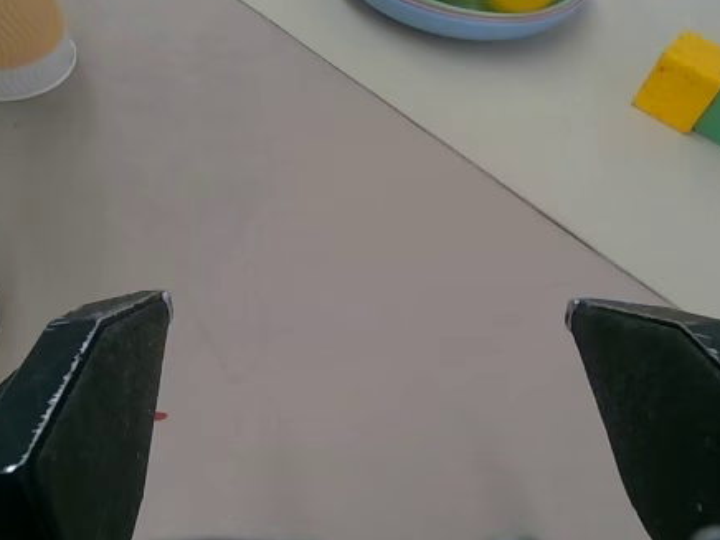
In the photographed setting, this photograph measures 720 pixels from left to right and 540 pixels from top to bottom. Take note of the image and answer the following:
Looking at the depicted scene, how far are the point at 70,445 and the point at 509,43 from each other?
0.443 meters

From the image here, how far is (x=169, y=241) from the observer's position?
0.307 meters

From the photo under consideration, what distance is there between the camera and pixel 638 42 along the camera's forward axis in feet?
1.563

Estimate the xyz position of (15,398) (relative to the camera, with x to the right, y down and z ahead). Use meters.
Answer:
(-0.034, 0.013, 0.062)

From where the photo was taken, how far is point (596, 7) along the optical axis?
1.624 ft

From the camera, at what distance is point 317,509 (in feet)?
0.800

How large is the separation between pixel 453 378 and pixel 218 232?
130mm

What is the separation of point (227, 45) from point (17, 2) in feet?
0.412

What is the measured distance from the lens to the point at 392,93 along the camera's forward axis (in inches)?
15.72

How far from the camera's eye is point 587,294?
0.332 m

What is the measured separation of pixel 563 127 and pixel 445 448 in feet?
0.748

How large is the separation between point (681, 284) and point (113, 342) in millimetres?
332

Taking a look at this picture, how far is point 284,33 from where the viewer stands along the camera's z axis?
419mm

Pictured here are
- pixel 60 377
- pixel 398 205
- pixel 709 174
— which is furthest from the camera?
pixel 709 174

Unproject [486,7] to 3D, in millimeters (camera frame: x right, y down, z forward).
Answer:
(82, -171, 432)

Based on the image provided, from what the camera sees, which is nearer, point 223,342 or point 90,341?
point 90,341

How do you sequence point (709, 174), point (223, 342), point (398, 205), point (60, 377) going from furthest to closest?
point (709, 174) → point (398, 205) → point (223, 342) → point (60, 377)

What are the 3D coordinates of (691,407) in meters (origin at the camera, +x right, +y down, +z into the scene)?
(0.037, 0.015, 0.075)

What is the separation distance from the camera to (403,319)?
0.996 ft

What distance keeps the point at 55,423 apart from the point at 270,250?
256 mm

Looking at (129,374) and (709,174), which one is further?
(709,174)

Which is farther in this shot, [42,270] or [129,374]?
[42,270]

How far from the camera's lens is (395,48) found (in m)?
0.427
